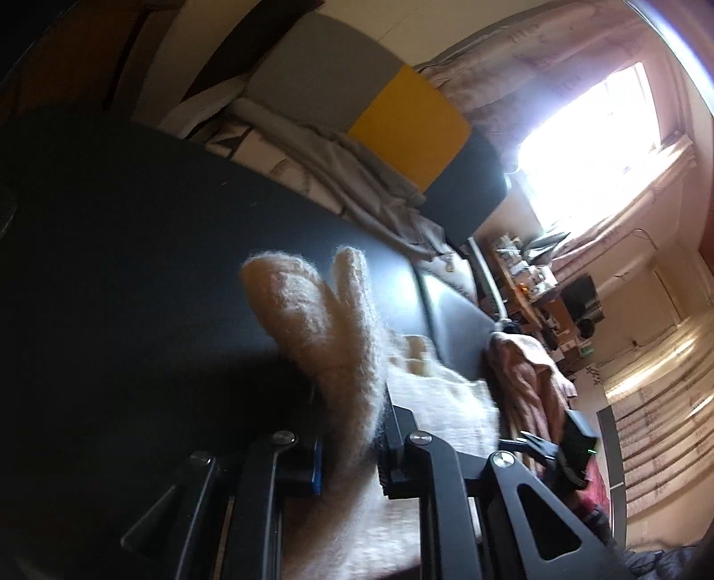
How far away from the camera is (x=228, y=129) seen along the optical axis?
54.2cm

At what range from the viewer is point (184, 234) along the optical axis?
0.242 m

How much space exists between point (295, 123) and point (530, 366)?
92.3 centimetres

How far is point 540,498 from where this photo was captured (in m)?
0.045

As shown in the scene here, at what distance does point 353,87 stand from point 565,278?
76.70 inches

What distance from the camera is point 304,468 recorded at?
6.7 cm

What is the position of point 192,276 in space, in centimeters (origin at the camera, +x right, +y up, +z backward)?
(-15.2, 3.1, -22.9)

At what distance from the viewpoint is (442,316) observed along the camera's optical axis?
530mm

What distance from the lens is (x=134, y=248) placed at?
0.195 metres

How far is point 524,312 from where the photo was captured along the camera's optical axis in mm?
1349

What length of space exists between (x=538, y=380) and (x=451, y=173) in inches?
32.64

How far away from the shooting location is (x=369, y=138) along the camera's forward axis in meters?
0.807

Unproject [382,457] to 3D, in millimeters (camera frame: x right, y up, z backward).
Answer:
(10, -48, -78)

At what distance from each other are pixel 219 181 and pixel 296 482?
1.216 feet

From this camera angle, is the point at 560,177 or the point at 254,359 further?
the point at 560,177

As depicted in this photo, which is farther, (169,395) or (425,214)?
(425,214)

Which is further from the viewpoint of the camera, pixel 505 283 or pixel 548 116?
pixel 505 283

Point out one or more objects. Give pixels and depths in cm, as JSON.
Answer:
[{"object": "yellow-and-grey cushion", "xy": [402, 125], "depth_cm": 79.5}]
